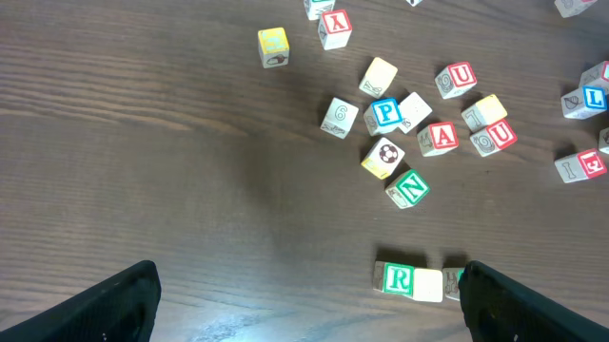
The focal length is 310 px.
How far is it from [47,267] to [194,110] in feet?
0.682

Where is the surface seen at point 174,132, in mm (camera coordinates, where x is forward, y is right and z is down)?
(335, -144, -42)

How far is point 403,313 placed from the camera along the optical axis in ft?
1.054

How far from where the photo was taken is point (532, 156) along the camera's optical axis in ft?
1.257

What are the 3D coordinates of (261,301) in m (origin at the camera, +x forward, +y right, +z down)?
(0.308, -0.045, 0.130)

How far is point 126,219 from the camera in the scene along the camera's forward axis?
0.309 metres

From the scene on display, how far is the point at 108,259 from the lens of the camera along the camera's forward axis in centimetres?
29.9

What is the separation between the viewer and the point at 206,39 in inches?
14.40

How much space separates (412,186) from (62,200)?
0.356 metres

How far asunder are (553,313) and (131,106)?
0.379 metres

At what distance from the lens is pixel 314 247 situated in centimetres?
32.6

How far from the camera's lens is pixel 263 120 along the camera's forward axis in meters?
0.351

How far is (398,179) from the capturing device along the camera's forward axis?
0.334 meters

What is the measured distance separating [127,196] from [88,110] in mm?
105

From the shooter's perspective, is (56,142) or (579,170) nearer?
(56,142)

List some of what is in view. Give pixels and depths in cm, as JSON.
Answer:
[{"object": "cream block", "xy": [427, 284], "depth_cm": 30.1}]

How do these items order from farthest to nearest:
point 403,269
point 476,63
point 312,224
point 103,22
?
point 476,63, point 103,22, point 312,224, point 403,269

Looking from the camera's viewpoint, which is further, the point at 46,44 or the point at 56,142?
the point at 46,44
